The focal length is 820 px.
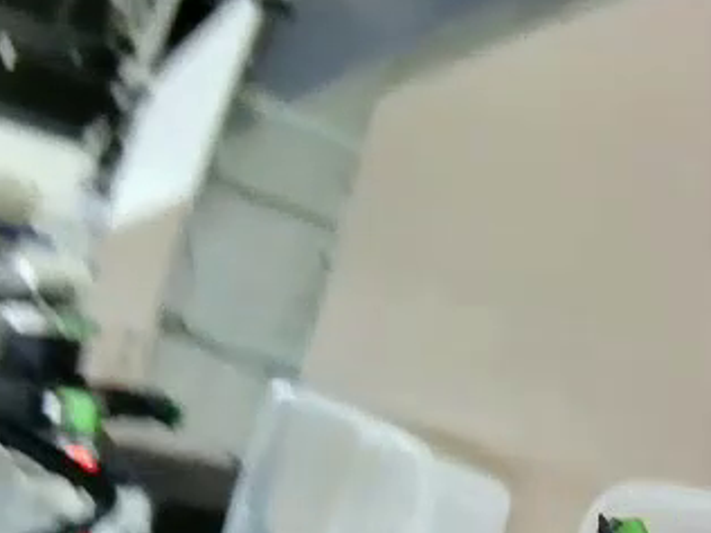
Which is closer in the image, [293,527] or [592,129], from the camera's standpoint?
[592,129]

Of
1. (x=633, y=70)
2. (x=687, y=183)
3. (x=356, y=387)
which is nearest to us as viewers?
(x=687, y=183)

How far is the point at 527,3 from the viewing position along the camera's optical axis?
2.566 meters

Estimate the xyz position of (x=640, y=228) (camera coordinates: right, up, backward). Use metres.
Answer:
(0.217, 0.032, -0.601)

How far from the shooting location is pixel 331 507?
860 mm

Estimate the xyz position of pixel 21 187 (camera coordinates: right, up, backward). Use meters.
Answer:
(-2.004, 0.508, -4.640)

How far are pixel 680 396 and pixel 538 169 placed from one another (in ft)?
0.972

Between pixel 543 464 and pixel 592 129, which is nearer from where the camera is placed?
pixel 543 464

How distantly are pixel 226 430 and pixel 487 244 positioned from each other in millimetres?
2113

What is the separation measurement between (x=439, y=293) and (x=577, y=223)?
0.636ft

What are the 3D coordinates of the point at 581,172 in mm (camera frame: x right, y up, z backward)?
(194, 84, -686)

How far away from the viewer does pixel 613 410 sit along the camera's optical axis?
56.3 cm

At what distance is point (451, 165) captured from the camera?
889mm

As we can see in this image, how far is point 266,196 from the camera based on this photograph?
277.3cm

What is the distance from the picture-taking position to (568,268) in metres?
0.663

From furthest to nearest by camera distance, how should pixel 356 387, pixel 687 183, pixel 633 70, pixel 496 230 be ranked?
pixel 356 387
pixel 496 230
pixel 633 70
pixel 687 183

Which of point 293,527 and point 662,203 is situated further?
point 293,527

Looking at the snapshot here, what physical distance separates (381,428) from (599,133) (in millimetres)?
368

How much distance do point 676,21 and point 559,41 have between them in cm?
16.2

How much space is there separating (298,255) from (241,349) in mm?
381

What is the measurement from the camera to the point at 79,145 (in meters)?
4.778

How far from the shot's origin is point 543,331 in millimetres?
659

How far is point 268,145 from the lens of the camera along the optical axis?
2764mm
